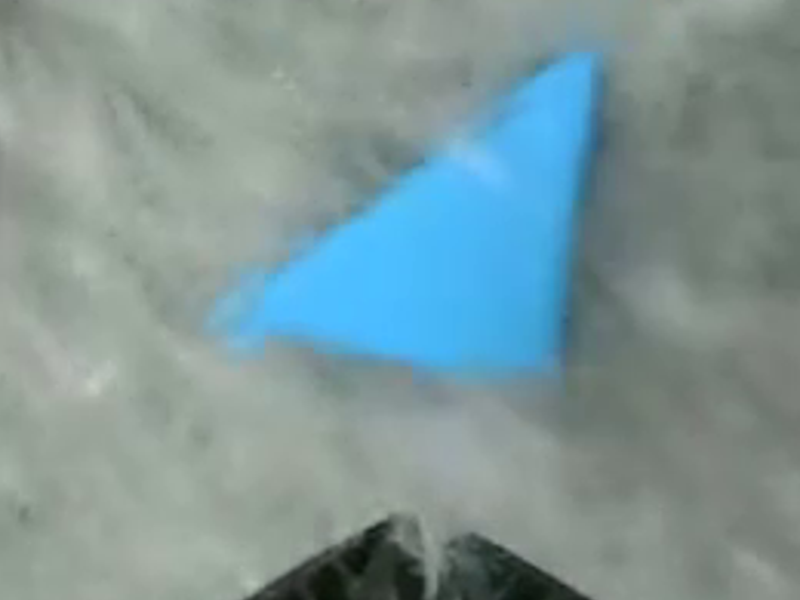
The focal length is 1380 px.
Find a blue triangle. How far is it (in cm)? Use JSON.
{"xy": [444, 278], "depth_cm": 14.4}
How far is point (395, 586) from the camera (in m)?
0.120
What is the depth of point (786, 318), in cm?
14.8
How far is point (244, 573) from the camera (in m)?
0.153
